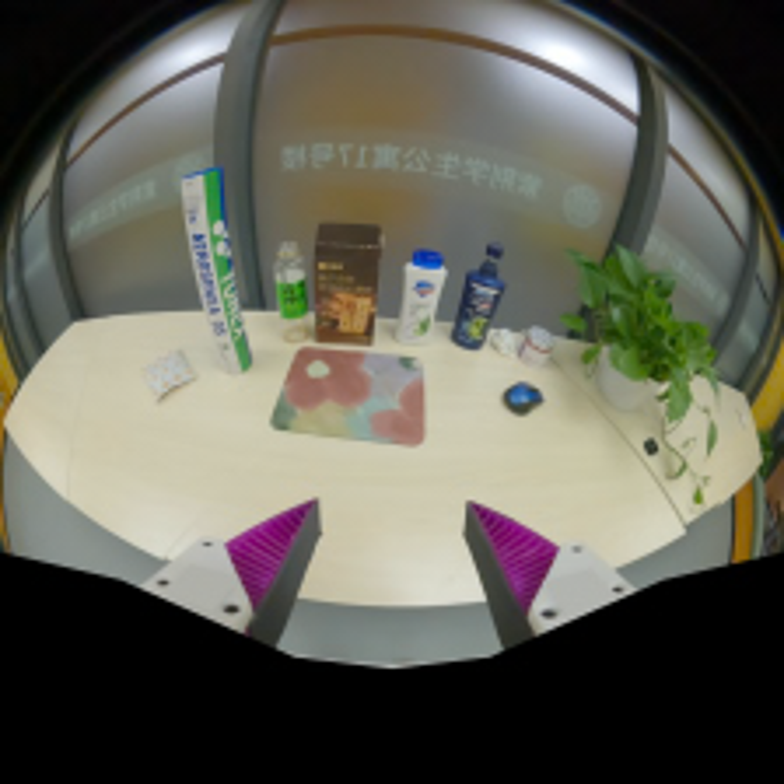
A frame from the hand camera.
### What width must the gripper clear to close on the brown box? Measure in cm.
10.8 cm

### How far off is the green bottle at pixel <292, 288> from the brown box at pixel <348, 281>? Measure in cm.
10.8 cm

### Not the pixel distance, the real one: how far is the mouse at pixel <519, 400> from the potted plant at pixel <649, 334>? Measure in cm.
33.2 cm

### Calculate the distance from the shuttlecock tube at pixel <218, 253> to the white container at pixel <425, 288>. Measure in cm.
36.6 cm

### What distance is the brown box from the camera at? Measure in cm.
51.9 cm

